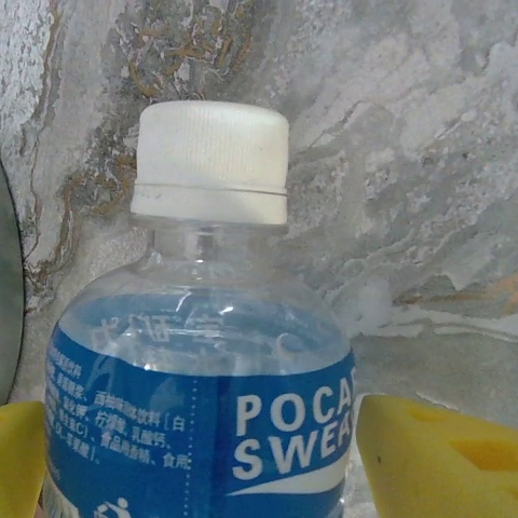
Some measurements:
grip width for the white cap at (213, 159) - 2.9 centimetres
range to the blue label at (148, 442) - 6.2 centimetres
the white cap at (213, 159) / the blue label at (148, 442) distance - 4.8 centimetres
